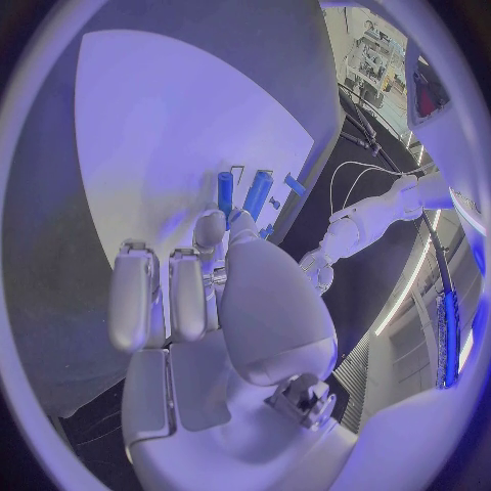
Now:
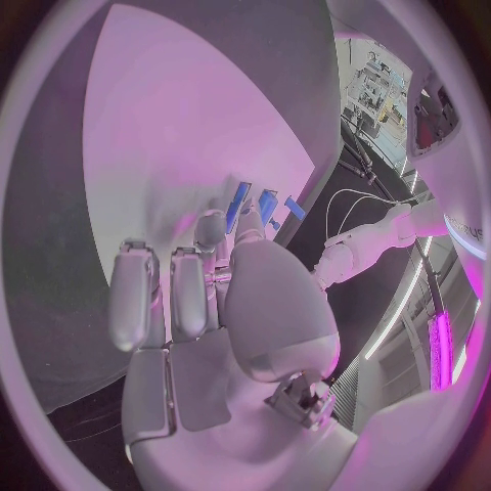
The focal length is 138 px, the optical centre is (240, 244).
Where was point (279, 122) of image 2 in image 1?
[269, 101]
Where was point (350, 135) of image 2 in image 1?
[352, 106]
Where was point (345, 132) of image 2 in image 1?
[346, 103]
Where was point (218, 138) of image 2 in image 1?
[206, 129]
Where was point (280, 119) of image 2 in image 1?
[270, 98]
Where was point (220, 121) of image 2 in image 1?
[205, 112]
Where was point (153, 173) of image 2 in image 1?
[148, 173]
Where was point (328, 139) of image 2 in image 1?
[327, 112]
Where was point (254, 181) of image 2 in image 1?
[246, 164]
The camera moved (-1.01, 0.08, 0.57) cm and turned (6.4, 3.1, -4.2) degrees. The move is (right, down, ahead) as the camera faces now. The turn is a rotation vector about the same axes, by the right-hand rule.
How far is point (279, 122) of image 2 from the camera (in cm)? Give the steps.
Match in image 1: (269, 101)
Lens distortion: too large to triangulate
Depth ≈ 12.4 cm
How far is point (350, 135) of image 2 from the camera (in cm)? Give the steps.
Match in image 1: (352, 106)
Lens distortion: too large to triangulate
Depth ≈ 45.3 cm
